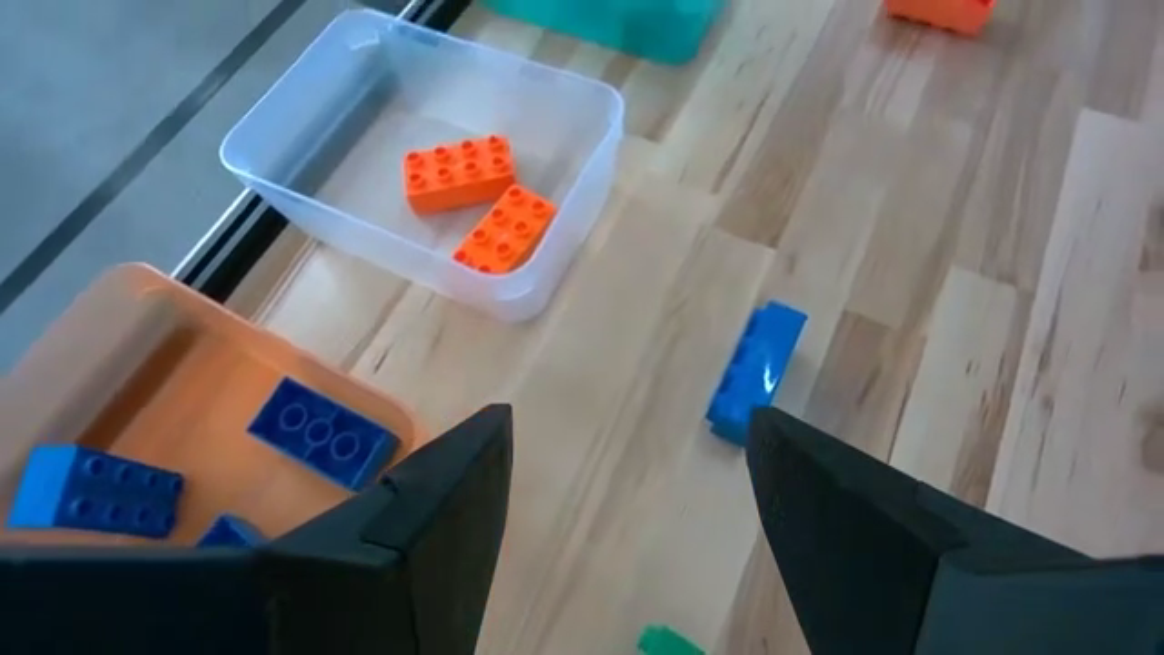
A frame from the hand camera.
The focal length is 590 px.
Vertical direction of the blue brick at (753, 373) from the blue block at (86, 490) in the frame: up
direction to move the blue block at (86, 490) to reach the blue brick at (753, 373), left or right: right
